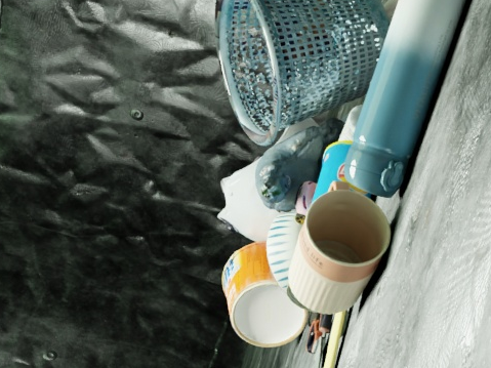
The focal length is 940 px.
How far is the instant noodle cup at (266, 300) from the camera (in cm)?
149.4
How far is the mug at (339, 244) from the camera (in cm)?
92.6
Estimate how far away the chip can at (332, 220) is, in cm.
111.0
